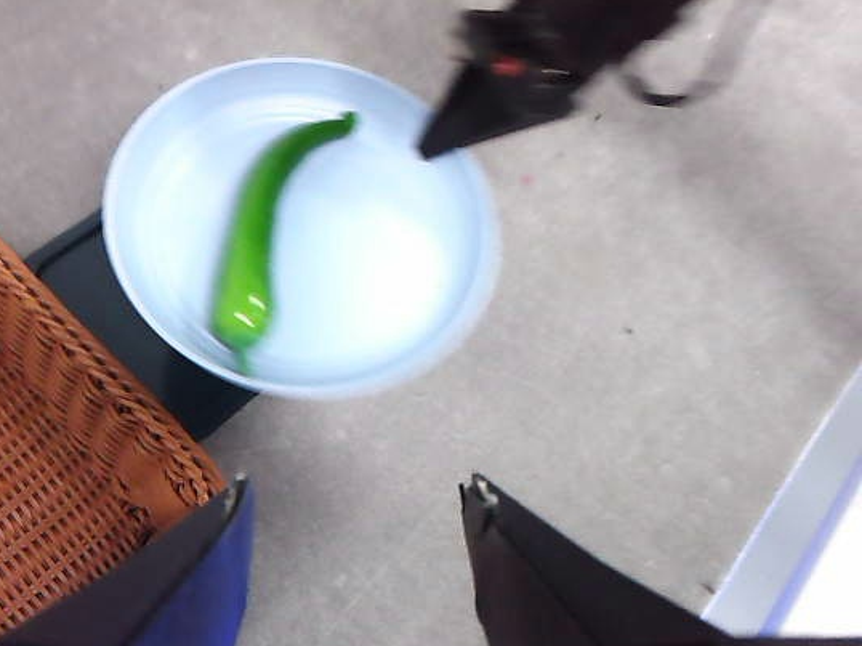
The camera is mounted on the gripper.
Looking at the picture, what's the actual width of the shallow blue plate?
Options: 18.0 cm | 72.3 cm | 36.1 cm
18.0 cm
Compute the norm of the vector from the glossy dark-green pepper at (258, 241) to the shallow blue plate at (380, 274).
Options: 3.4 cm | 18.9 cm | 10.7 cm | 6.0 cm
6.0 cm
